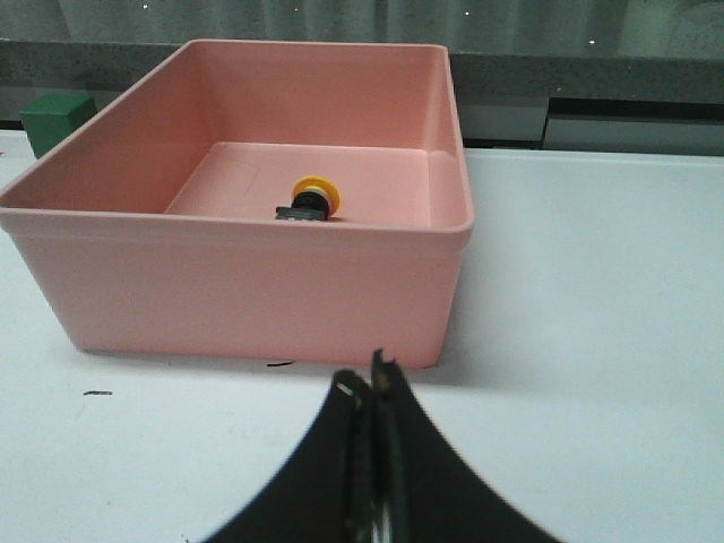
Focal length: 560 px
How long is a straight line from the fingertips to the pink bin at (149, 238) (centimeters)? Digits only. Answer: 19.0
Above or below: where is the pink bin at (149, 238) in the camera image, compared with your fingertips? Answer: above
